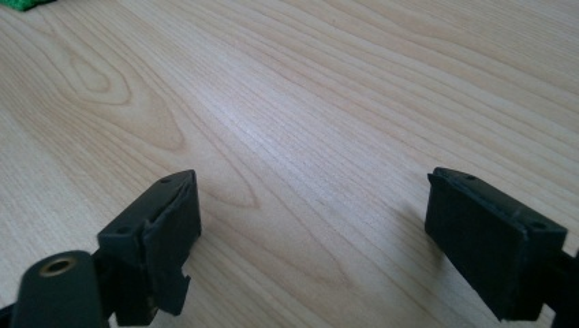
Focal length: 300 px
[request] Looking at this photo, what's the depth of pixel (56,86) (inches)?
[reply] It's 5.4in away.
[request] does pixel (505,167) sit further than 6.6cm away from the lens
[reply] Yes.
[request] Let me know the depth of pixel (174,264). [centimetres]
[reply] About 7.1cm.
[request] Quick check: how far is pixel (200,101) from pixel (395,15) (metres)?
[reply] approx 0.116m
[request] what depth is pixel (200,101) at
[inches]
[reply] The depth is 5.2in.
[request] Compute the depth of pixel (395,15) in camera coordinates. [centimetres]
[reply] Roughly 16.2cm.
